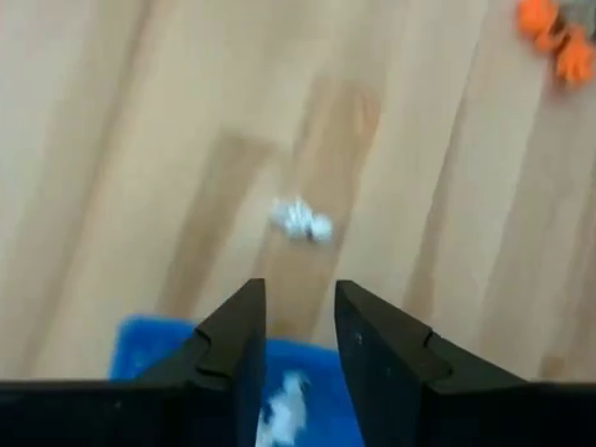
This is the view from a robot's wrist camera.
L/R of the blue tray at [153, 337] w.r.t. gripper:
Left.
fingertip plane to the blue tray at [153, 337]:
0.043 m.
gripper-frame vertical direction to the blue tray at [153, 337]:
Down.
